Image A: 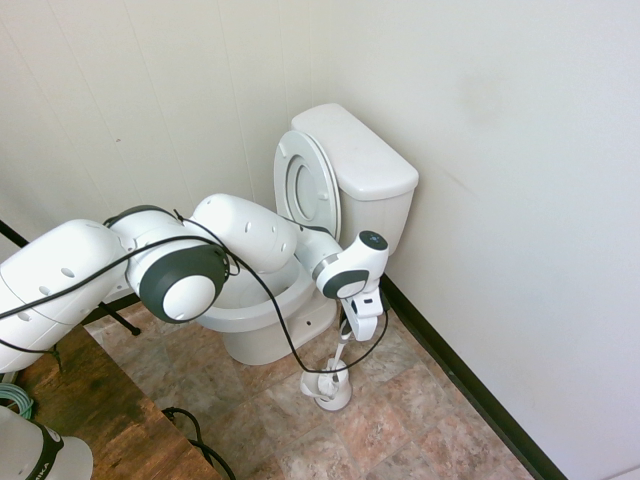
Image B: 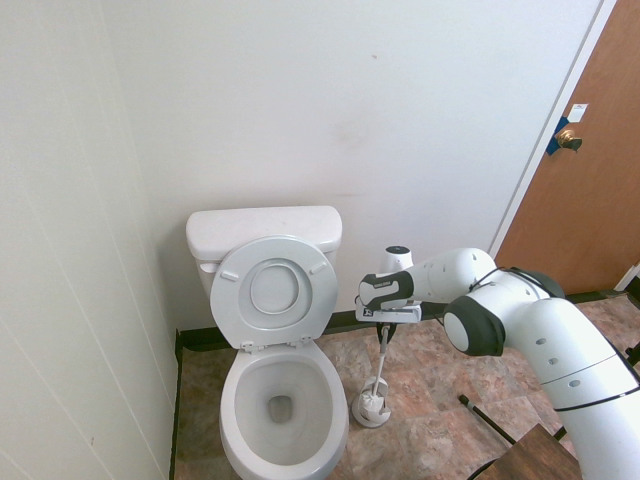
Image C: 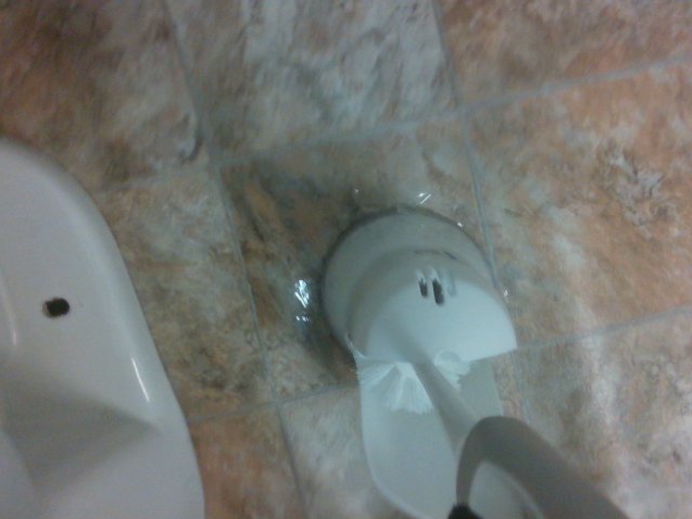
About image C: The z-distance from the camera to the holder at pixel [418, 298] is 14.3 in.
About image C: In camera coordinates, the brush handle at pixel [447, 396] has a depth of 12.3 in.
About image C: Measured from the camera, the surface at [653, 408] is 21.7 in away.
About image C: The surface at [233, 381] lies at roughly 21.4 in from the camera.
